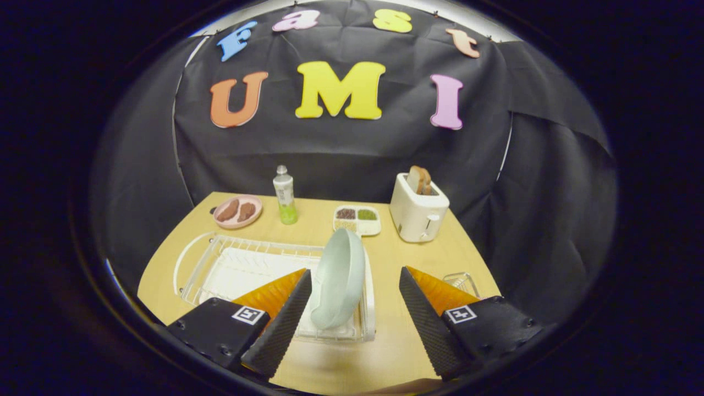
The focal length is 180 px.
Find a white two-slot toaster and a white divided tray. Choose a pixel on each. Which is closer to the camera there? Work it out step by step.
White two-slot toaster: pixel (417, 207), depth ≈ 45.3 cm
White divided tray: pixel (357, 219), depth ≈ 59.5 cm
Depths: 45.3 < 59.5
Closer to the camera: white two-slot toaster
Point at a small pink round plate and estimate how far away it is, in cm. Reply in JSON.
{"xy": [237, 211], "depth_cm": 55.6}
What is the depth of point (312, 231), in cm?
53.9
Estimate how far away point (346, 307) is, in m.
0.166
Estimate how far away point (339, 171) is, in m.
0.740
